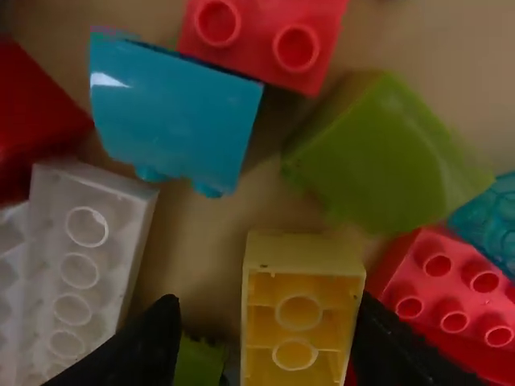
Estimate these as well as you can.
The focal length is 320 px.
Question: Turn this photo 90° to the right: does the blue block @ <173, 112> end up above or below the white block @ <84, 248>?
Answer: below

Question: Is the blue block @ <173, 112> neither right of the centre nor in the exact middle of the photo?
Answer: yes

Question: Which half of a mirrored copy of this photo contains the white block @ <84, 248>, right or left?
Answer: right

